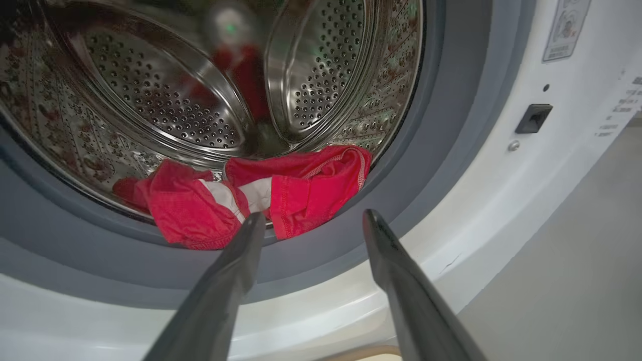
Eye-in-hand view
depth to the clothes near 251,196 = 265 mm
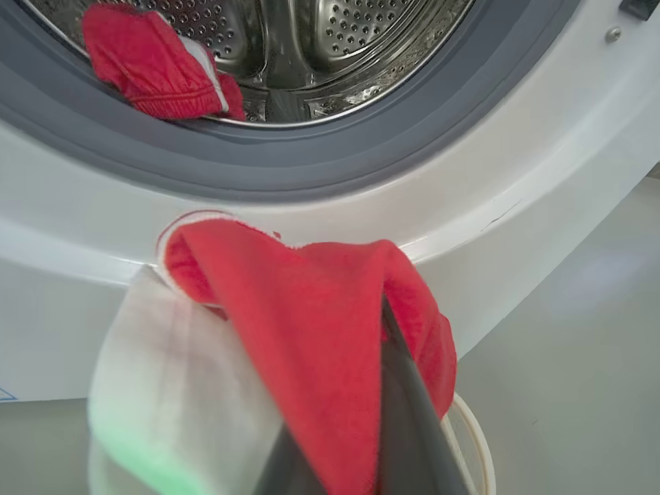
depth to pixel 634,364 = 546 mm
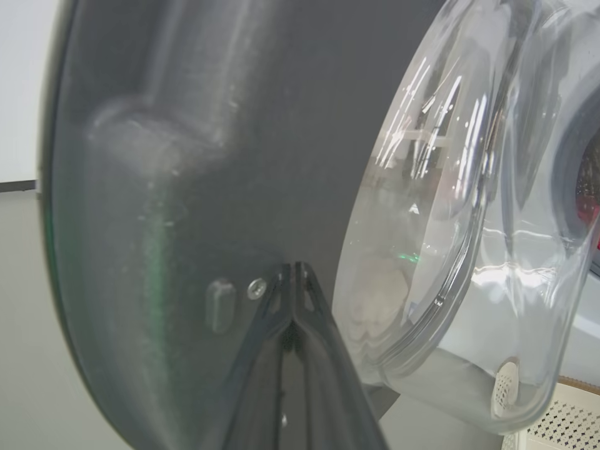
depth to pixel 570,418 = 461 mm
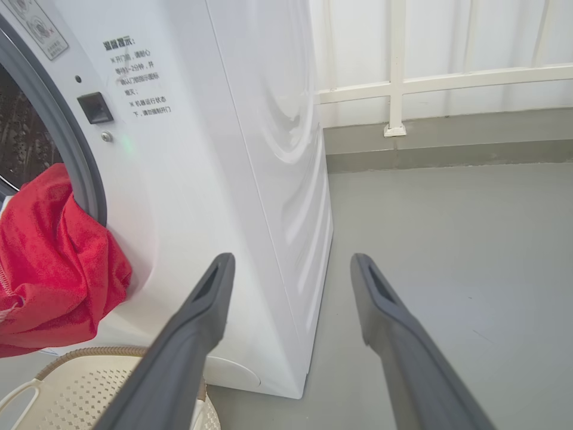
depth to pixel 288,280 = 359 mm
